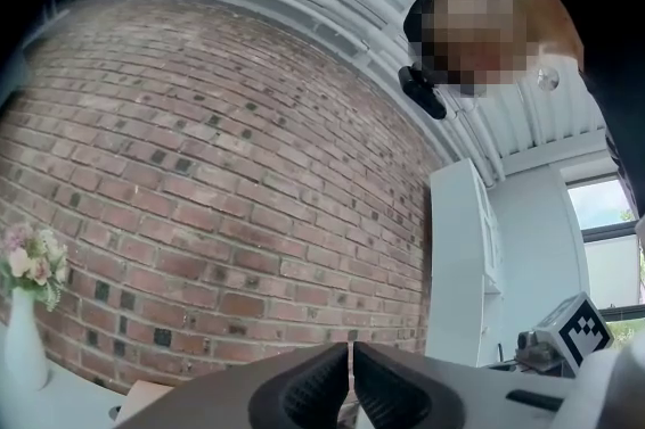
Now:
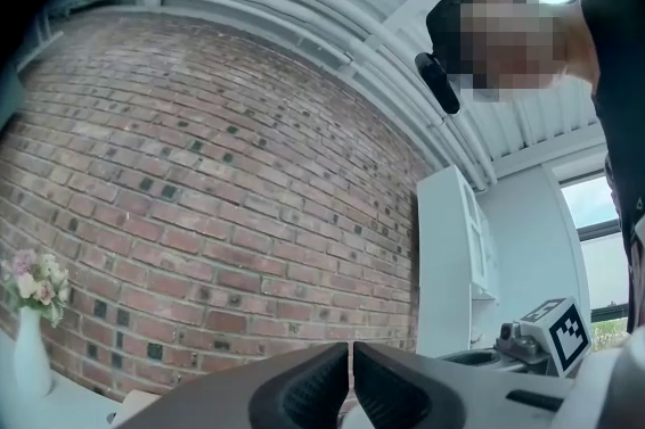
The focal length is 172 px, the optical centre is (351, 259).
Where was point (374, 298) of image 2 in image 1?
[389, 286]
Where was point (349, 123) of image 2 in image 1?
[365, 110]
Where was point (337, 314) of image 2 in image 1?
[354, 300]
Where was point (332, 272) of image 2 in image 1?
[350, 257]
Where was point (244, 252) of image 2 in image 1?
[263, 231]
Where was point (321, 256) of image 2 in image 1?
[340, 240]
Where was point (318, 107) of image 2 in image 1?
[336, 92]
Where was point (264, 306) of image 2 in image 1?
[283, 289]
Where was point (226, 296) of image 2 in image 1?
[243, 277]
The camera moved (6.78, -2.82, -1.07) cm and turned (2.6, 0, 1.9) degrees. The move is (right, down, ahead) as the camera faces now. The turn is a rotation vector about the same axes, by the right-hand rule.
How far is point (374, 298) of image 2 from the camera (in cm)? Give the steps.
In image 1: (389, 286)
Lens distortion: small
Corrected for the turn = (389, 286) rotated by (-2.6, 0, -1.9) degrees = (390, 293)
Disparity in x = 390 - 374 = 16 px
Pixels from centre = 390 - 351 = 39 px
Depth = (focal length * move right - pixels from centre * move ahead) / disparity = (172 * 6.78 - 39 * (-1.07)) / 16 = (1166.16 - (-41.73)) / 16 = 1207.89 / 16 = 75.5 cm
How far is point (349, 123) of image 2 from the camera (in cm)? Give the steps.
In image 1: (365, 110)
Lens distortion: too large to triangulate
Depth ≈ 86.6 cm
